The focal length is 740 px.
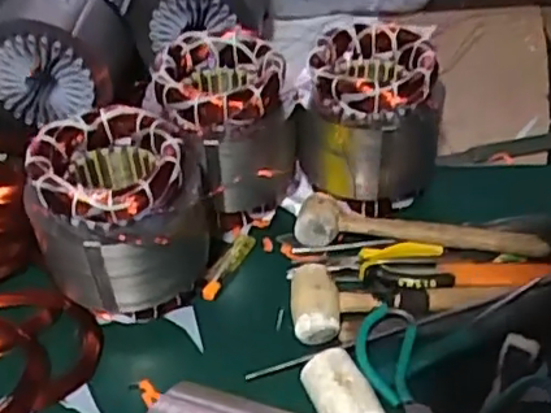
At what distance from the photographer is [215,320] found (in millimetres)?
733

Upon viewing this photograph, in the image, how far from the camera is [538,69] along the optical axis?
3.363ft

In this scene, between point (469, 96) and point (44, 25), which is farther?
point (469, 96)

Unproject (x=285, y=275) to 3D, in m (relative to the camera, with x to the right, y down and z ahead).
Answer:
(0.010, 0.073, 0.771)

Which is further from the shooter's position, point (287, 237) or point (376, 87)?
point (287, 237)

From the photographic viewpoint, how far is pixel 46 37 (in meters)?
0.877

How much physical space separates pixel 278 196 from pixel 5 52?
1.155ft

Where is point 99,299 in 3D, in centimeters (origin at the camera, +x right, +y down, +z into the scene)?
(-16.0, 8.5, 68.3)

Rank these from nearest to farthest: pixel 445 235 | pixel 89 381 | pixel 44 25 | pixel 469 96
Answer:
pixel 89 381, pixel 445 235, pixel 44 25, pixel 469 96

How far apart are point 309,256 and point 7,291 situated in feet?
1.012

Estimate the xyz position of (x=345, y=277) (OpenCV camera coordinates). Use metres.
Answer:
(0.071, 0.073, 0.756)

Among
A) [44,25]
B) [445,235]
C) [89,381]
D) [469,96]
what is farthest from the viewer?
[469,96]

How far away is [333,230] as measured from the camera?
0.761m

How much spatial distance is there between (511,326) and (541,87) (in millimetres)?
499

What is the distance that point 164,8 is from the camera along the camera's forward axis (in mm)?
972

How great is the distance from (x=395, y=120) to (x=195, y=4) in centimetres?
35.7

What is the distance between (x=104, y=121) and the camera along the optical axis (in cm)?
70.3

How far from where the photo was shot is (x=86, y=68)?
2.967ft

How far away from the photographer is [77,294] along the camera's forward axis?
69.4 centimetres

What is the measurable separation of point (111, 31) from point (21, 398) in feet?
1.529

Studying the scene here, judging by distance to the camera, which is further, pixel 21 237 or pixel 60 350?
pixel 21 237

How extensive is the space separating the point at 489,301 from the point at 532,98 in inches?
17.68

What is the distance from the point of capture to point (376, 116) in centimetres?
74.9
